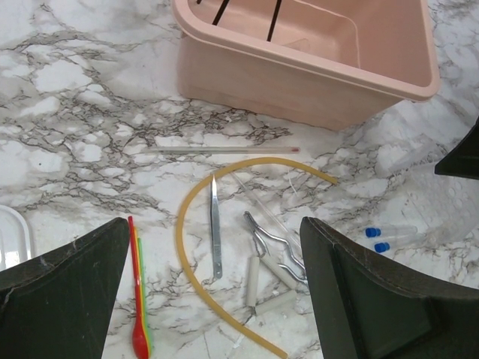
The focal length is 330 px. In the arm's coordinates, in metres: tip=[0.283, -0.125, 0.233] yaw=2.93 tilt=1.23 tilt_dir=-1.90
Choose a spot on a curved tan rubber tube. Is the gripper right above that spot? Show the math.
Curved tan rubber tube: pixel (260, 161)
Going straight down, the gripper lands at: (161, 267)
Error right in the picture ≈ 0.115 m
Error up in the picture ≈ 0.133 m
Picture right, in the arm's axes = (cos(yaw), sin(yaw)) = (cos(2.93), sin(2.93)) = (-0.978, 0.210)
Picture up, in the arm's axes = (-sin(yaw), cos(yaw)) = (-0.210, -0.978)
Move = error right × picture right + error up × picture up = 0.115 × (-0.978, 0.210) + 0.133 × (-0.210, -0.978) = (-0.140, -0.106) m
Goal = tip + move = (0.283, -0.125) + (-0.140, -0.106) = (0.143, -0.231) m
Distance to move = √((-0.140)² + (-0.106)²) = 0.176 m
Lined up (within 0.02 m)? 0.176 ≥ 0.02, so no
